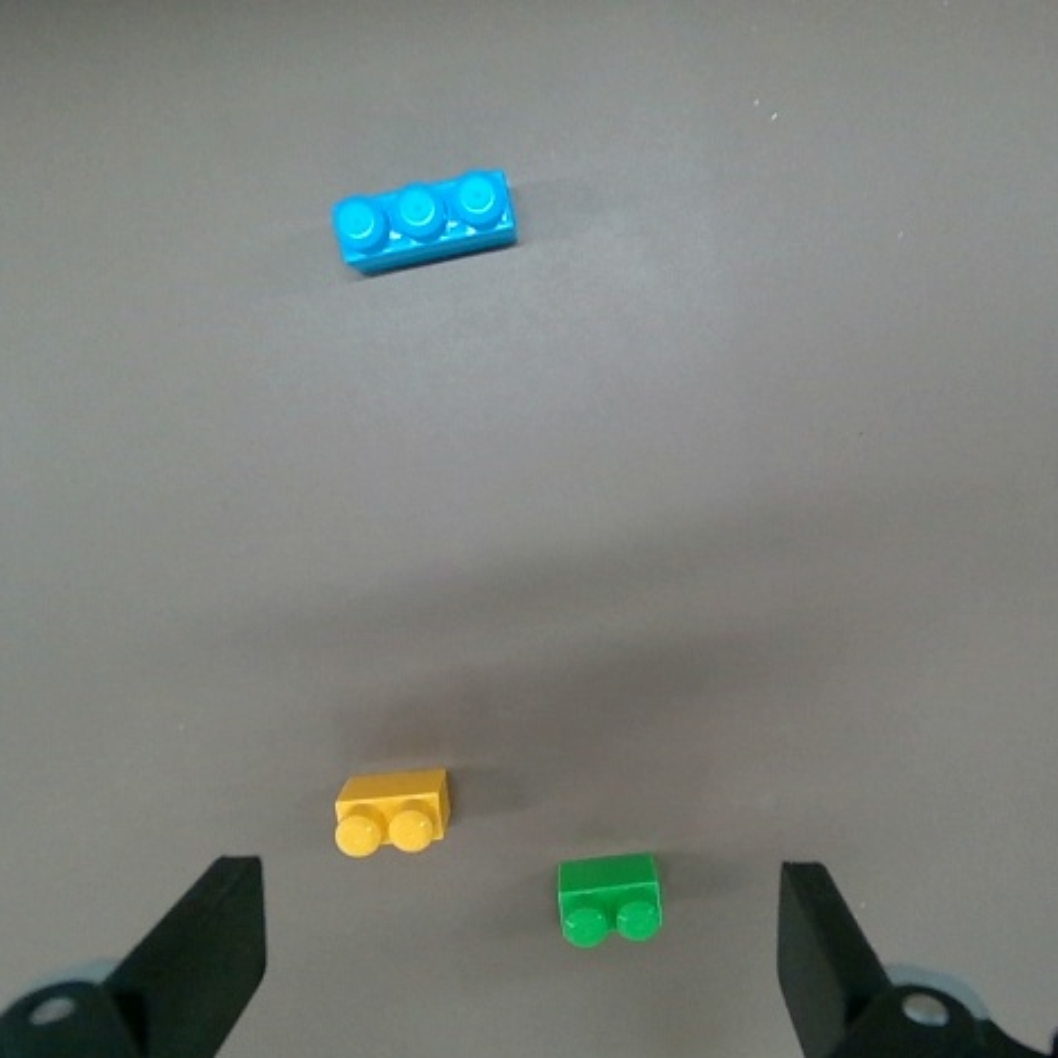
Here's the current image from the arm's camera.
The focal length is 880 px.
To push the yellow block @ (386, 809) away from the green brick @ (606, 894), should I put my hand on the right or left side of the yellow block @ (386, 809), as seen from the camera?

right

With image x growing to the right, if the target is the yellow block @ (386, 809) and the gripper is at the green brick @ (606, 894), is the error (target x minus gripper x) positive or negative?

negative

